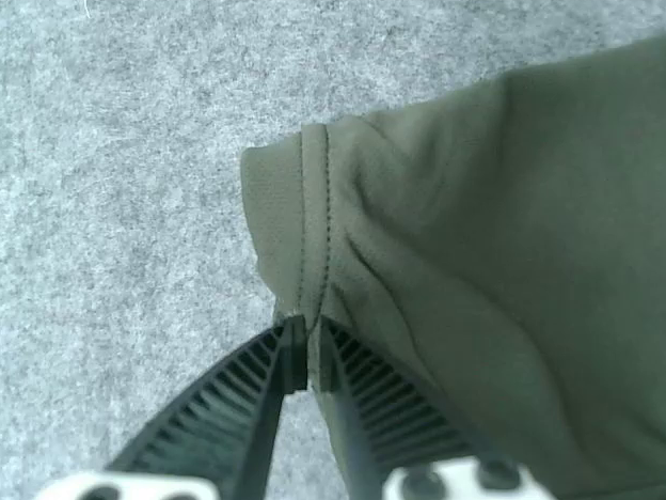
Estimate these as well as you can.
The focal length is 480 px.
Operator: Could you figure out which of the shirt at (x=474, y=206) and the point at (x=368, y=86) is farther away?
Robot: the point at (x=368, y=86)
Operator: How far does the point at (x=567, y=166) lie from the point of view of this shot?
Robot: 0.143 m
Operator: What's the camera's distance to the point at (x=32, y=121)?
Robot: 0.183 m
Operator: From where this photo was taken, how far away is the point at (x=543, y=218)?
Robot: 0.142 m
